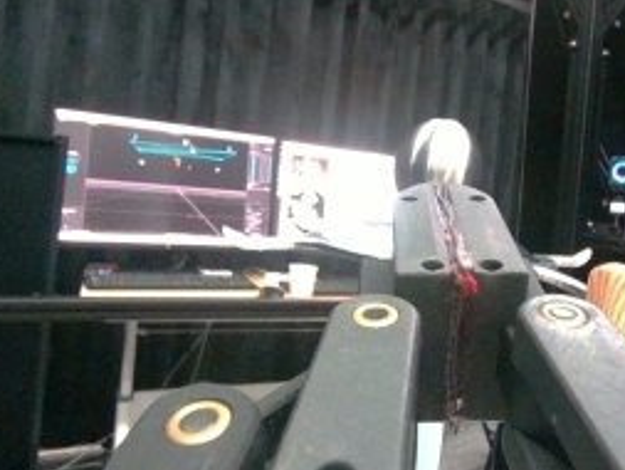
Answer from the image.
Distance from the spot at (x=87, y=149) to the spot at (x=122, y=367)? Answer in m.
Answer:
The estimated distance from the spot at (x=87, y=149) to the spot at (x=122, y=367) is 0.61 m.
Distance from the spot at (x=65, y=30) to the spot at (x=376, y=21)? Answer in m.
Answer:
The estimated distance from the spot at (x=65, y=30) to the spot at (x=376, y=21) is 1.15 m.
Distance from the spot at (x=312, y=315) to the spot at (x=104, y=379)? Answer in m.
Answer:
The estimated distance from the spot at (x=312, y=315) to the spot at (x=104, y=379) is 1.11 m.
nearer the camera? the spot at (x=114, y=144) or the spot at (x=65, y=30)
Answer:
The spot at (x=114, y=144) and the spot at (x=65, y=30) differ in depth, and the closer of them is the spot at (x=114, y=144).
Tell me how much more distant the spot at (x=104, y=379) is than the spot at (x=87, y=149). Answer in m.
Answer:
In this image, the spot at (x=104, y=379) is behind the spot at (x=87, y=149) by roughly 0.50 m.
